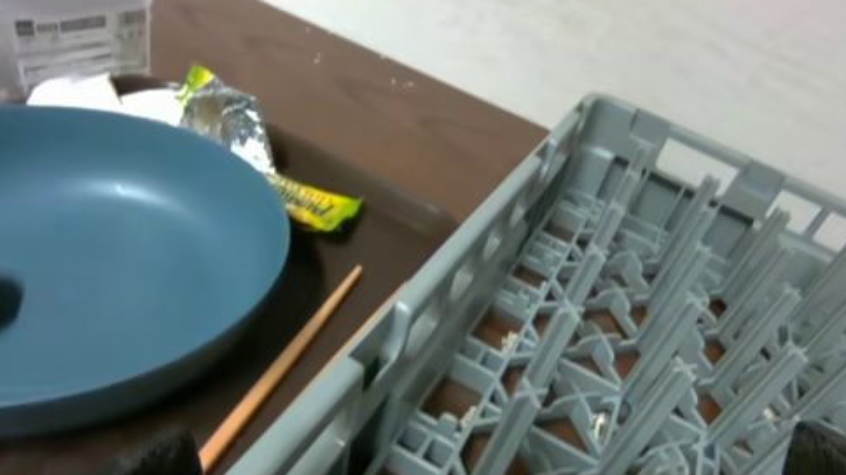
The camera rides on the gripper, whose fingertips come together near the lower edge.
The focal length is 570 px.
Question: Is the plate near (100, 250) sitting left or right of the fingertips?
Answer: left

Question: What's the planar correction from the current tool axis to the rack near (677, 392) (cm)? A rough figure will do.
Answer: 7 to the right / 7 down

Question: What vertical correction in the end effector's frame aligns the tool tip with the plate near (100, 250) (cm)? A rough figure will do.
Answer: 5 down

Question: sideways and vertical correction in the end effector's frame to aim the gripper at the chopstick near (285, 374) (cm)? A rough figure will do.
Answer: 10 to the left / 9 down

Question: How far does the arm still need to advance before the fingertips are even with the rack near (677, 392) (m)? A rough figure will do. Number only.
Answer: 0.12

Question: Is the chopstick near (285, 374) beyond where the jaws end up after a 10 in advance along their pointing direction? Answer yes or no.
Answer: No.

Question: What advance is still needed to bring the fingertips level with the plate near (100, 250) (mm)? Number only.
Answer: 202

